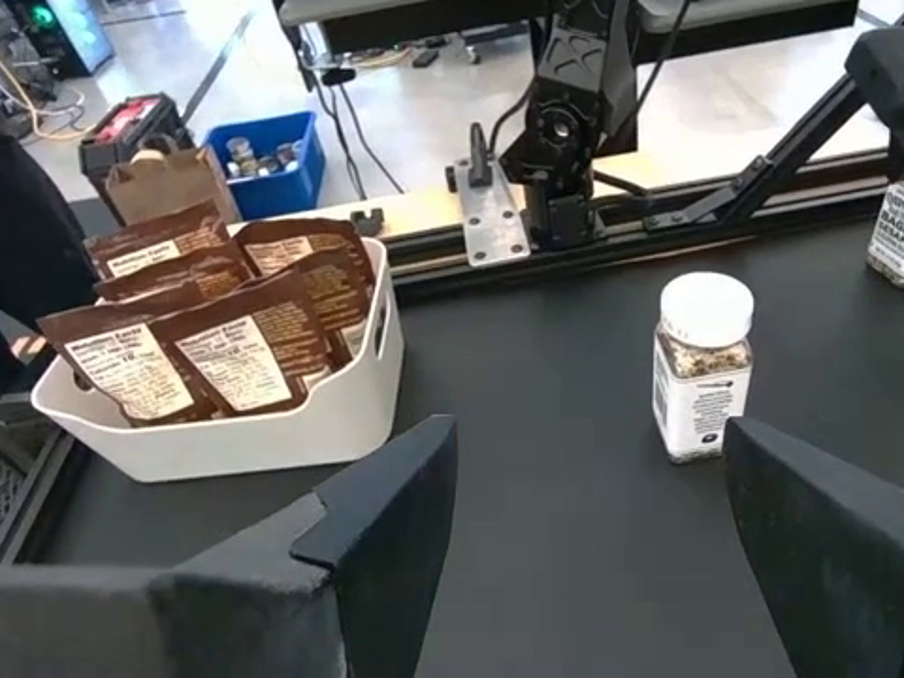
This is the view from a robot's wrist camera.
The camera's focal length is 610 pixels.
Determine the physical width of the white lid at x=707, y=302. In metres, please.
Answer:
It measures about 0.043 metres.
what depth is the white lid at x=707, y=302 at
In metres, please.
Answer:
About 0.304 metres from the camera.
